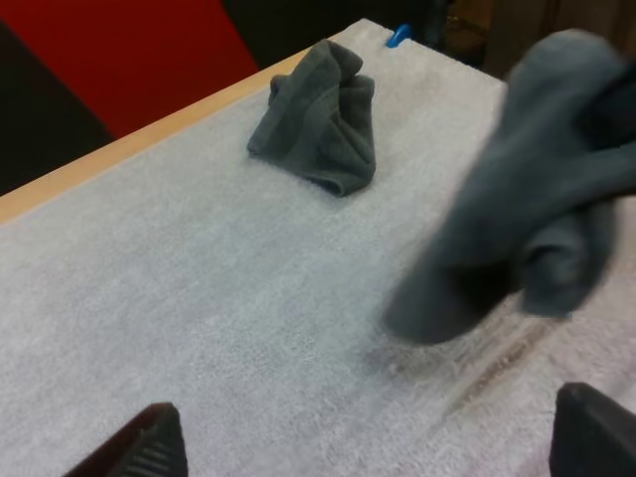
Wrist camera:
the crumpled towel seen at (323,119) range from camera:
22.0 inches
the held towel seen at (527,199) depth from viewpoint:
9.8 inches
camera-to-spot at pixel (225,297) distance:
18.4 inches
measured depth of the spot at pixel (505,63):
48.2 inches
